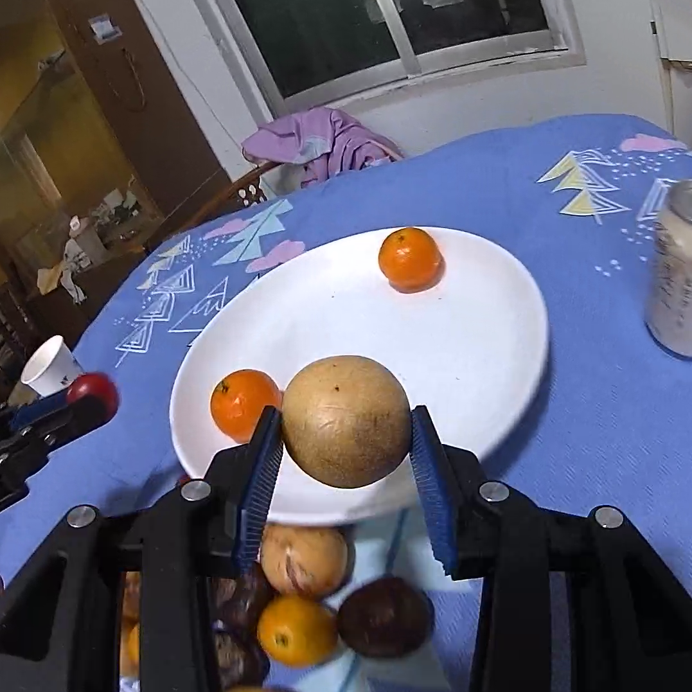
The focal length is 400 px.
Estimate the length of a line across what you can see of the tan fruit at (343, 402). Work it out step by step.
Actual span ≈ 4.2 cm
Edges: (340, 356), (351, 487)
Apparent span = √((351 - 340)² + (487 - 356)²) = 131 px
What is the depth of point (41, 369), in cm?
34.0
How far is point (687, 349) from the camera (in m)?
0.166
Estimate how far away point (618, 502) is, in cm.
14.2
